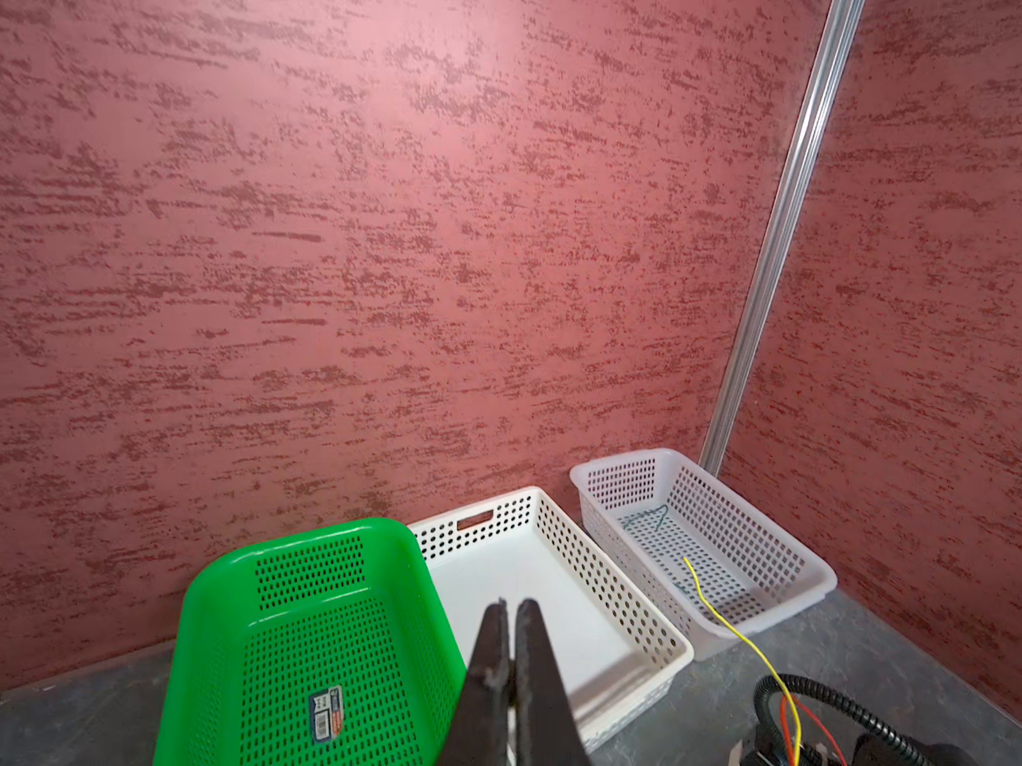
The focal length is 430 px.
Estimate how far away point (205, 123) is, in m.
0.389
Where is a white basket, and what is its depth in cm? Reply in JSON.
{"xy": [509, 549], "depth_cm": 72.8}
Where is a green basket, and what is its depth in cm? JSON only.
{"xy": [313, 613], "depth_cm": 58.7}
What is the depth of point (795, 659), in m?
0.608
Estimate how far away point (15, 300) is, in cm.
37.7
